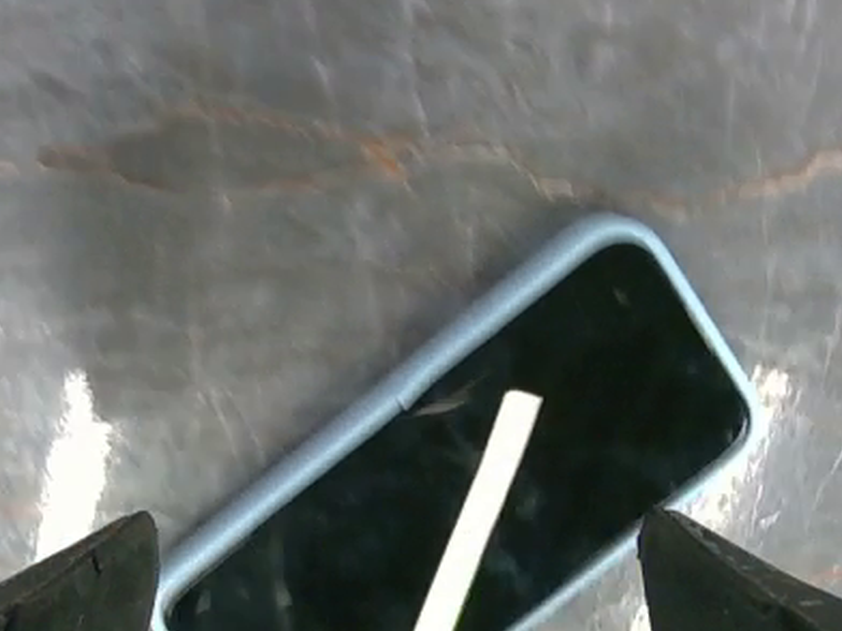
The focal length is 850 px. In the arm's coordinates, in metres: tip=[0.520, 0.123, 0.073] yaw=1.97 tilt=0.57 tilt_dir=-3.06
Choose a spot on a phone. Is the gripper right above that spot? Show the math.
Phone: pixel (497, 471)
Where the gripper would land: (360, 434)
Error right in the picture ≈ 0.033 m
Error up in the picture ≈ -0.012 m
Picture right, in the arm's axes = (cos(yaw), sin(yaw)) = (cos(1.97), sin(1.97)) = (-0.389, 0.921)
Picture up, in the arm's axes = (-sin(yaw), cos(yaw)) = (-0.921, -0.389)
Move = error right × picture right + error up × picture up = 0.033 × (-0.389, 0.921) + (-0.012) × (-0.921, -0.389) = (-0.002, 0.035) m
New position = tip + move = (0.520, 0.123) + (-0.002, 0.035) = (0.518, 0.158) m
Distance to move = √((-0.002)² + 0.035²) = 0.035 m
Lined up (within 0.02 m)? 0.035 ≥ 0.02, so no
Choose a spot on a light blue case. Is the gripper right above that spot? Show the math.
Light blue case: pixel (583, 239)
Where the gripper would land: (360, 434)
Error right in the picture ≈ 0.051 m
Error up in the picture ≈ 0.043 m
Picture right, in the arm's axes = (cos(yaw), sin(yaw)) = (cos(1.97), sin(1.97)) = (-0.389, 0.921)
Picture up, in the arm's axes = (-sin(yaw), cos(yaw)) = (-0.921, -0.389)
Move = error right × picture right + error up × picture up = 0.051 × (-0.389, 0.921) + 0.043 × (-0.921, -0.389) = (-0.059, 0.030) m
New position = tip + move = (0.520, 0.123) + (-0.059, 0.030) = (0.461, 0.153) m
Distance to move = √((-0.059)² + 0.030²) = 0.066 m
Lined up (within 0.02 m)? 0.066 ≥ 0.02, so no
